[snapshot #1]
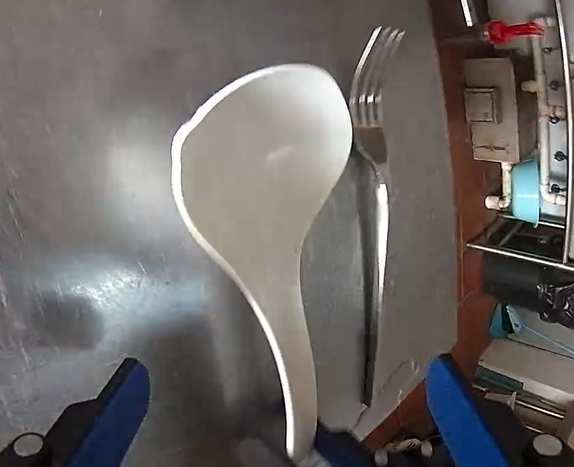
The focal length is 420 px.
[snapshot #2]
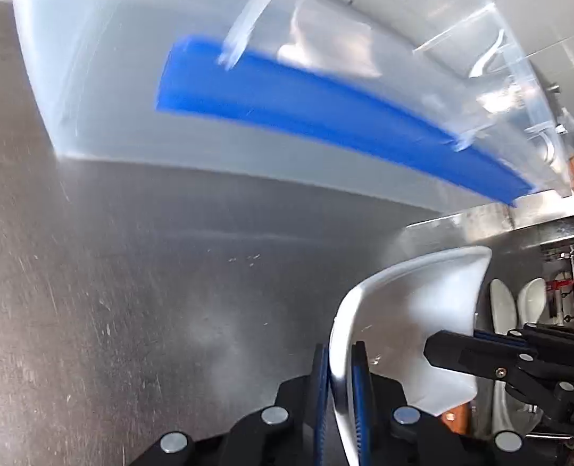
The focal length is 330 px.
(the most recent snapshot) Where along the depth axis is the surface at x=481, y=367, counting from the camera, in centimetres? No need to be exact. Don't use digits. Thirteen centimetres
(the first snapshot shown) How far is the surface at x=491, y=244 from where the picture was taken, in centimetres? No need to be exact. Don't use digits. One hundred ninety-three centimetres
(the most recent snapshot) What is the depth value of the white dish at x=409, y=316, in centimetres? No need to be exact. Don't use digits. Fifteen centimetres
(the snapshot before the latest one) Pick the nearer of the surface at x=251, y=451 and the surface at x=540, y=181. The surface at x=251, y=451
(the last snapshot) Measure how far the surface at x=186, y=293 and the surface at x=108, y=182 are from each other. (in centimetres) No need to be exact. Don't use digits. Nine centimetres
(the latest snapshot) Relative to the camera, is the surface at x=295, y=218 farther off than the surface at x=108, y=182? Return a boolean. True
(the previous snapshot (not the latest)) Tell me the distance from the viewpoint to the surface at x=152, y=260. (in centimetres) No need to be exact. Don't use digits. Fifteen centimetres
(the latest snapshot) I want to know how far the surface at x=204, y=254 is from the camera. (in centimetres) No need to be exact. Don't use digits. Twenty-one centimetres
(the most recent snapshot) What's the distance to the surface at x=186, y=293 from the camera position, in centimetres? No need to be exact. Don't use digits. Twenty centimetres
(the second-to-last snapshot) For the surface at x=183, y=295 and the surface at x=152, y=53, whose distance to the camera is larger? The surface at x=183, y=295
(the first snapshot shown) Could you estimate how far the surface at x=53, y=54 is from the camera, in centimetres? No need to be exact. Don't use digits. Twelve centimetres
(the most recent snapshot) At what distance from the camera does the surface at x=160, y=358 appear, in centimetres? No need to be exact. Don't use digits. Seventeen centimetres
